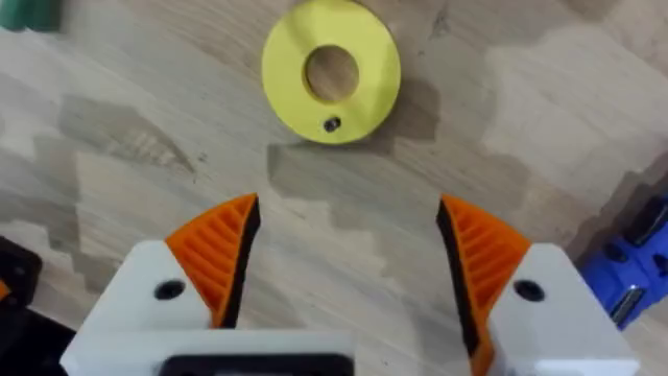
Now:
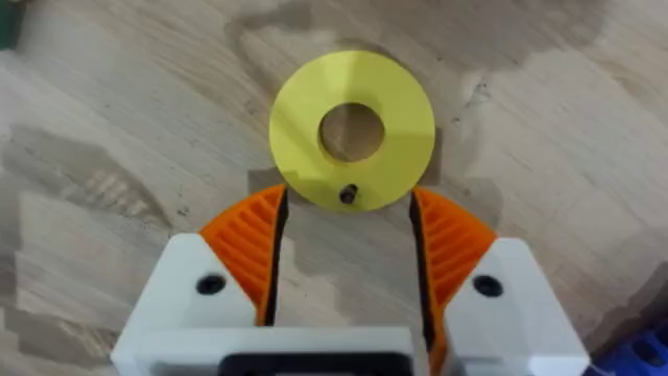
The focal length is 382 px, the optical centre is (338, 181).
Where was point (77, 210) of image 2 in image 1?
[119, 163]
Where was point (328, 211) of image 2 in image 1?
[321, 147]
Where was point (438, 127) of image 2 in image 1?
[406, 63]
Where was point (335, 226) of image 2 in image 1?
[328, 159]
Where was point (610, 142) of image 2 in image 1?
[562, 61]
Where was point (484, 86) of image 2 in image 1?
[442, 19]
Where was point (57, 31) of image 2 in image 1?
[91, 14]
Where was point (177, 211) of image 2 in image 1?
[198, 158]
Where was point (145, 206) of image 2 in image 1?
[172, 156]
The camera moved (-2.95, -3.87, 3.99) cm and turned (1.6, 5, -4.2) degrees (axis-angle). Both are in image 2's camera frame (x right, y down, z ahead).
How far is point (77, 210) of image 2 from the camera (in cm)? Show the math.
Same point in image 1: (119, 163)
Lens distortion: small
With the camera's turn undone = (119, 163) rotated by (-1.6, -5, 4.2) degrees = (74, 155)
Parallax in y = 155 - 210 = -55 px
Pixels from centre = 155 - 181 = -26 px
Depth = (focal length * move down - pixels from centre * move ahead) / parallax = (382 * (-3.87) - (-26) * 3.99) / (-55) = (-1478.34 - (-103.74)) / (-55) = -1374.6 / (-55) = 25.0 cm
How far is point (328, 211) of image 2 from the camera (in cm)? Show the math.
Same point in image 1: (321, 147)
Lens distortion: small
With the camera's turn undone = (321, 147) rotated by (-1.6, -5, 4.2) degrees = (290, 155)
Parallax in y = 155 - 211 = -56 px
Pixels from centre = 155 - 181 = -26 px
Depth = (focal length * move down - pixels from centre * move ahead) / parallax = (382 * (-3.87) - (-26) * 3.99) / (-56) = (-1478.34 - (-103.74)) / (-56) = -1374.6 / (-56) = 24.5 cm
